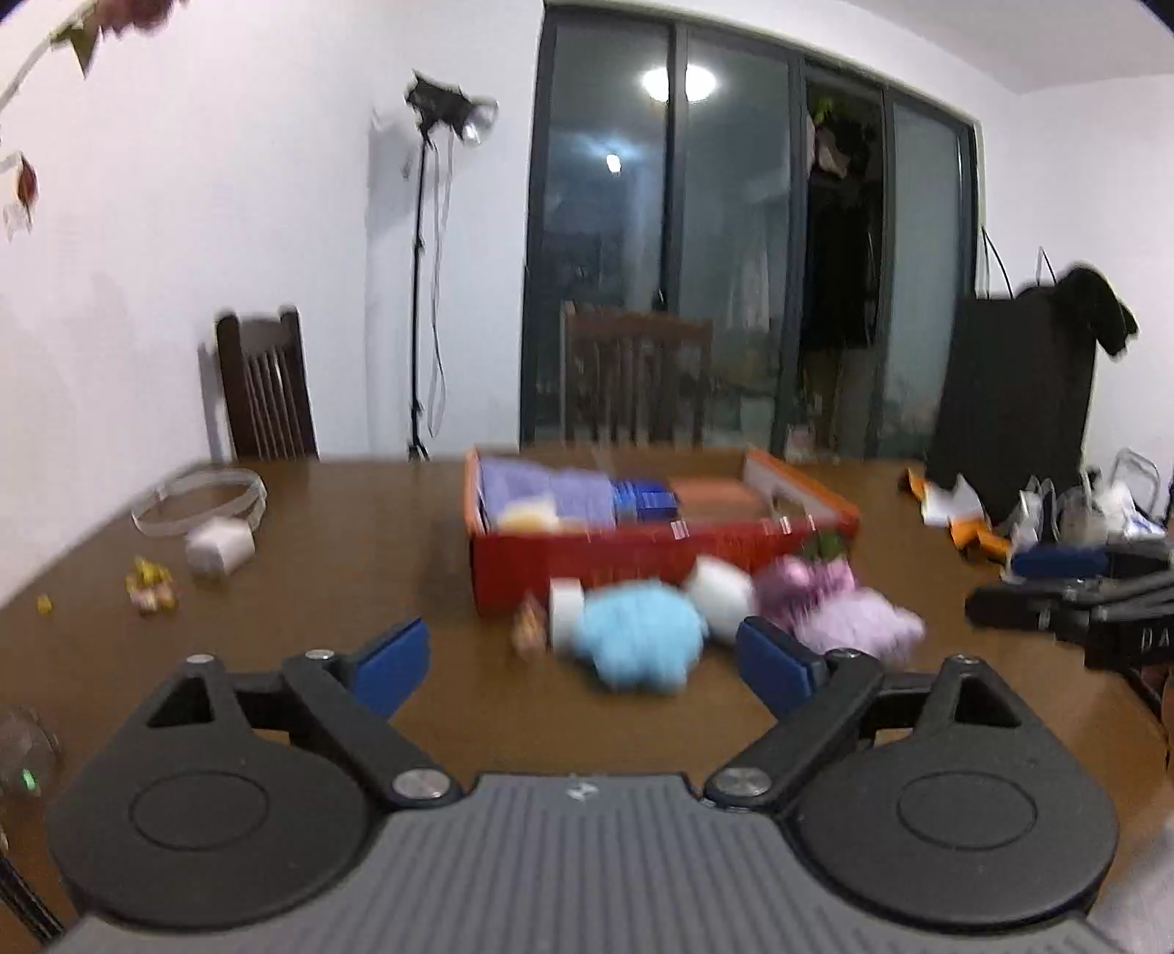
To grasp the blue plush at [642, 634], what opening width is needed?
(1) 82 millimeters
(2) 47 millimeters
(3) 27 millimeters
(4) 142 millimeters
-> 1
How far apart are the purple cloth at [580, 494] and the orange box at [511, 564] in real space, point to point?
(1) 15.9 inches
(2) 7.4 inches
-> 2
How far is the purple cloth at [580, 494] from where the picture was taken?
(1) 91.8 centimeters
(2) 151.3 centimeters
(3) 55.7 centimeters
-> 3
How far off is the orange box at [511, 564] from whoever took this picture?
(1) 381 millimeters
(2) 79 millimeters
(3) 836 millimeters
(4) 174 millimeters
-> 1
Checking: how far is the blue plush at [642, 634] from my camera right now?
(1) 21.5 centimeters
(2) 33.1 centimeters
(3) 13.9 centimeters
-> 2
